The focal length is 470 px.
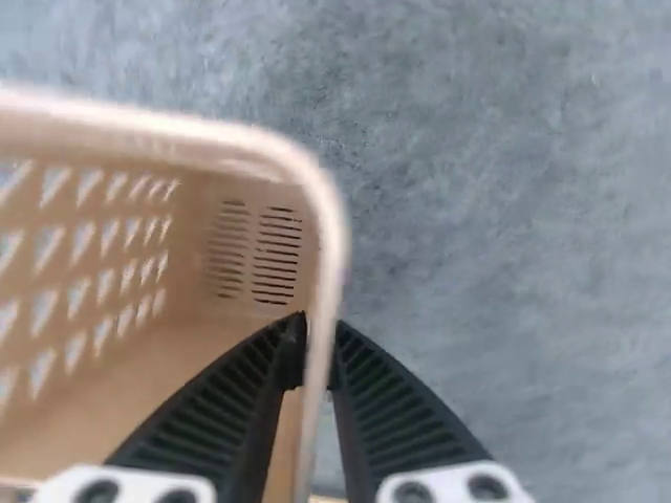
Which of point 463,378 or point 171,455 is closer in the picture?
point 171,455

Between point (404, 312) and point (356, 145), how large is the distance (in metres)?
0.084

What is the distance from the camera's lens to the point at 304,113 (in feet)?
0.736

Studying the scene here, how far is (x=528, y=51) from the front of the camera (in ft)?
0.730

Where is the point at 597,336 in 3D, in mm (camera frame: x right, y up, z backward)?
(123, -42, -232)

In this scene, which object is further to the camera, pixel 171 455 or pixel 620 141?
pixel 620 141

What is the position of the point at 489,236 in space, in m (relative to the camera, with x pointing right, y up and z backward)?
(0.069, 0.007, -0.228)

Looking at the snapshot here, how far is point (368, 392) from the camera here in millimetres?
102

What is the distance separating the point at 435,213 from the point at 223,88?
11.7cm

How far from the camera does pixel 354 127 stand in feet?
0.736

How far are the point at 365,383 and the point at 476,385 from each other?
0.486 feet

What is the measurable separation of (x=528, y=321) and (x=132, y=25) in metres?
0.236

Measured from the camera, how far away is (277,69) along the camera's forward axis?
223 millimetres

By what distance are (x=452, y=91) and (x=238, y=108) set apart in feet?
0.333

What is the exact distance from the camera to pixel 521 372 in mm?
234

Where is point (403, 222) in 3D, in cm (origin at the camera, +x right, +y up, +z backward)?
(2.8, 1.4, -22.8)

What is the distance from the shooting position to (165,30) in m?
0.222

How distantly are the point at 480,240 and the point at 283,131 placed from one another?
0.355 ft

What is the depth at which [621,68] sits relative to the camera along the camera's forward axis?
8.79 inches

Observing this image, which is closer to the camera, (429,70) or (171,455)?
(171,455)

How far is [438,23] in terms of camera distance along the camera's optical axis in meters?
0.221
